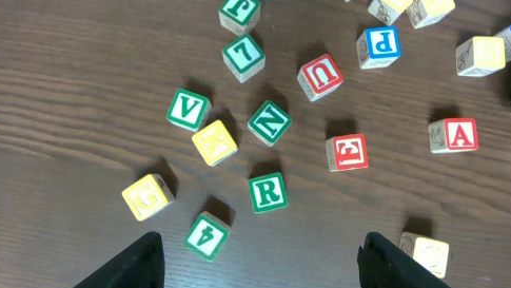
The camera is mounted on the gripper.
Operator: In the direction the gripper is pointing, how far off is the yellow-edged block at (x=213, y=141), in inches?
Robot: 7.7 inches
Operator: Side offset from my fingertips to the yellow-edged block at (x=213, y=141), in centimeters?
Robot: left by 4.0 centimeters
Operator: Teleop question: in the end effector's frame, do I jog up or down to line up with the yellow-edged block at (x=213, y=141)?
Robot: down
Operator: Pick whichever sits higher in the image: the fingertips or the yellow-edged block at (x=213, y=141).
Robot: the yellow-edged block at (x=213, y=141)
